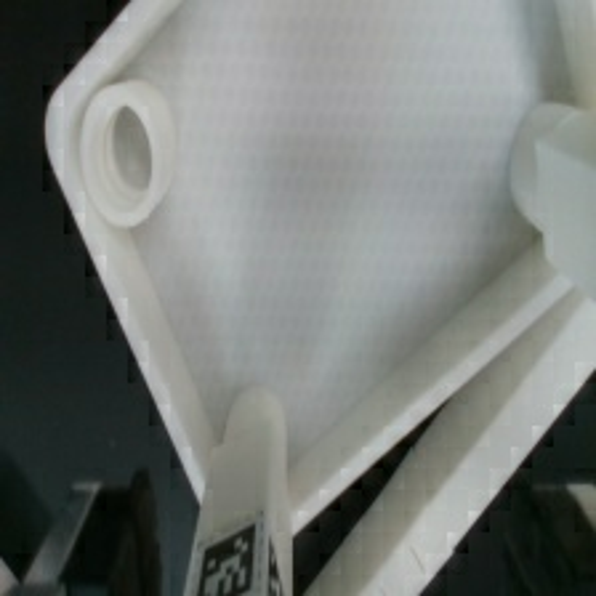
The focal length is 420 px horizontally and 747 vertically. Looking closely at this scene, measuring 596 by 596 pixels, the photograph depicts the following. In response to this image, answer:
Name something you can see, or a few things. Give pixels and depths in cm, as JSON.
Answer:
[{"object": "empty round socket", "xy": [121, 147], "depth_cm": 19.7}, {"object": "standing leg", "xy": [246, 506], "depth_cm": 16.6}]

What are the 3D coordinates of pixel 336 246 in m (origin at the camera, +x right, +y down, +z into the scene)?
(0.017, -0.013, 0.211)

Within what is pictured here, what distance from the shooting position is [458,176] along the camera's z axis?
0.675ft

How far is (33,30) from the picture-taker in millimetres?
192

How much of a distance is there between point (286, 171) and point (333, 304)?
0.046 meters

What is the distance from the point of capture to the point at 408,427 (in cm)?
20.3

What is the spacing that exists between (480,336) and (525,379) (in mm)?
24

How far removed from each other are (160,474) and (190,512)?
21 millimetres

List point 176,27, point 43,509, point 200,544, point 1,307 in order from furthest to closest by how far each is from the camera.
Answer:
point 43,509
point 1,307
point 176,27
point 200,544

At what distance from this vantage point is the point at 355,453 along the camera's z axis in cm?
20.4

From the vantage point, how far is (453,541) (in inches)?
8.31

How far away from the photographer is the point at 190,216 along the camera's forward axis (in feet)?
0.678

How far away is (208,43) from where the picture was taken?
0.192 meters

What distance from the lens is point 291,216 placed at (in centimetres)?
20.8

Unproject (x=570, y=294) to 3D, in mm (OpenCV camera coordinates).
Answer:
(126, 0, 197)

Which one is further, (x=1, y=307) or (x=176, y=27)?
(x=1, y=307)

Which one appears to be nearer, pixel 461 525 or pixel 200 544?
pixel 200 544

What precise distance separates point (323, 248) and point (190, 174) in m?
0.068
